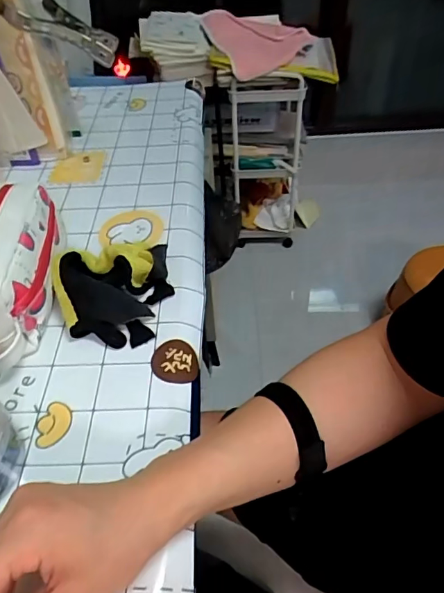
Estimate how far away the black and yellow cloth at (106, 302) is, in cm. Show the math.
Opposite edges: (54, 289), (174, 289)
Actual size ≈ 12.5 cm
Apparent size = 174 - 54 = 120 px
Focal length ≈ 470 px
Distance = focal length · actual size / apparent size = 470 · 12.5 / 120 = 49.0 cm
